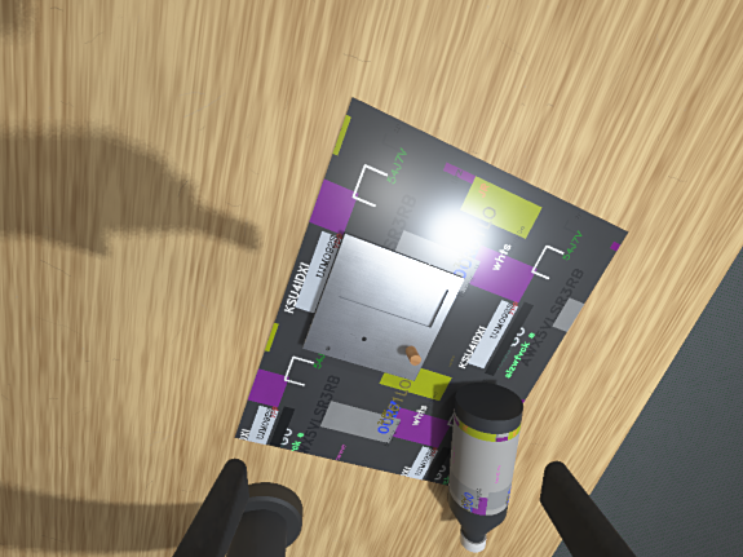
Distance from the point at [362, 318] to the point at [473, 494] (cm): 21.3
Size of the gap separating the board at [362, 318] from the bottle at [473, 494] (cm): 4.4
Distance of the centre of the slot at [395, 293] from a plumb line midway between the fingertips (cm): 4.4
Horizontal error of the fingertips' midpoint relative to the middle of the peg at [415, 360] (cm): 9.2
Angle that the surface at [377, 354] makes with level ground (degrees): 0
